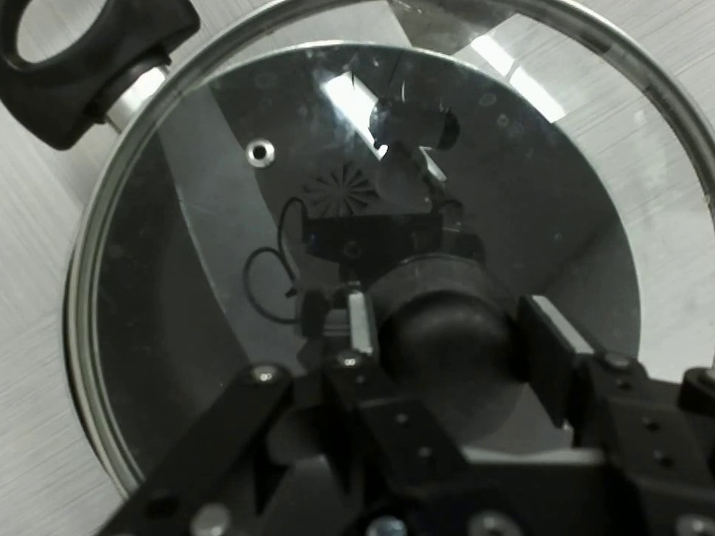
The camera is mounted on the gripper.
Question: Less than 70 mm between the lens and point 418,391? Yes or no?
Answer: no

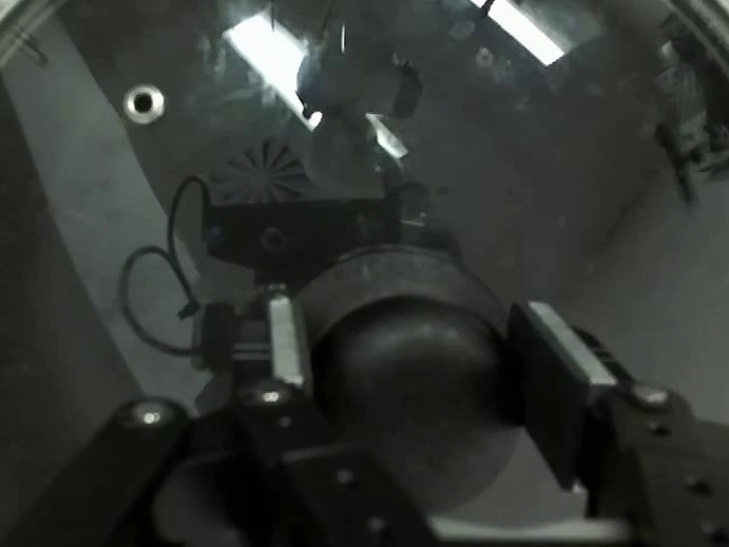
Question: Less than 72 mm between the lens and point 469,352? Yes or no?
Answer: no

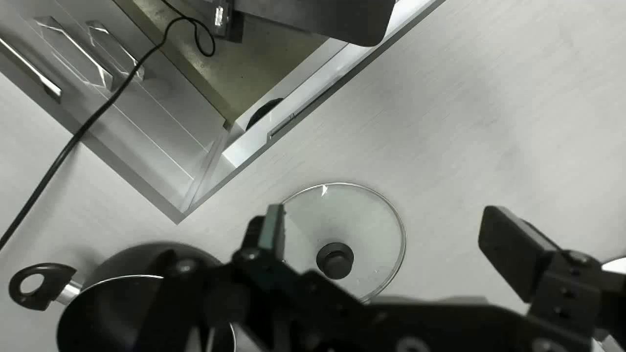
Question: Less than 300 mm between the lens and point 505,268? Yes or no?
Answer: yes

